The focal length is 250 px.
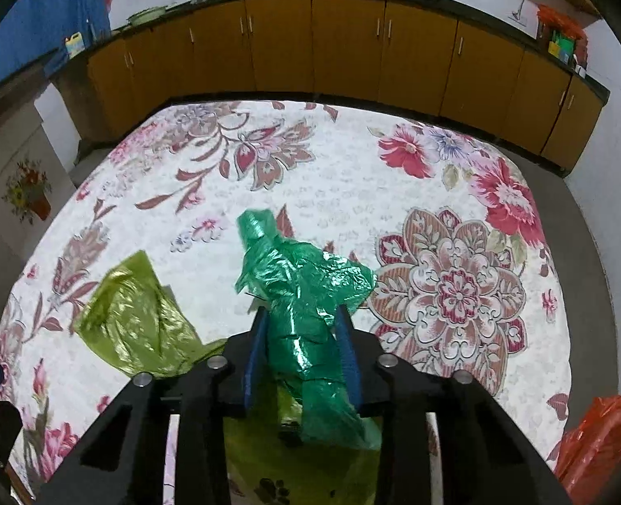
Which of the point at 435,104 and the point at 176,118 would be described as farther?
the point at 435,104

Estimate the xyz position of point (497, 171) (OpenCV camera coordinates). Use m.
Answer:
(0.204, -0.087, 0.210)

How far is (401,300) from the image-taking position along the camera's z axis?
14.0cm

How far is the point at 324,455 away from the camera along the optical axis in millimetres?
90

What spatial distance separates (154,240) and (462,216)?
0.241m

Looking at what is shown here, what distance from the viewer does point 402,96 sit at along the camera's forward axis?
3.822 ft

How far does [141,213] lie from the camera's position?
18.4 cm

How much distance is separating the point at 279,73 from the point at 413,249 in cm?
150.5

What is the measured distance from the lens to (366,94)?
1219 millimetres

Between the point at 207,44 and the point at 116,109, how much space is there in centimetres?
70.9

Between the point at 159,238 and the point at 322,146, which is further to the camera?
the point at 322,146

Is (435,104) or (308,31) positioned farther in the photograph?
(435,104)

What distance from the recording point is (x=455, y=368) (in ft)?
0.377

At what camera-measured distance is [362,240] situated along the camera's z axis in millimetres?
164

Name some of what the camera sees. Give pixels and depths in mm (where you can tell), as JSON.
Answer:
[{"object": "yellow-green bag", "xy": [135, 316], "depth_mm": 113}, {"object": "dark green plastic bag", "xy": [304, 295], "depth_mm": 113}, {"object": "orange bag", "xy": [596, 447]}, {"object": "floral tablecloth", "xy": [345, 180], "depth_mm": 197}]

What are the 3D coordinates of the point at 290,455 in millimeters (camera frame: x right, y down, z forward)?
(-8, 94, 89)

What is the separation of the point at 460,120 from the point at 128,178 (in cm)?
159.6

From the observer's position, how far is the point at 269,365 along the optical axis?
10.1 cm
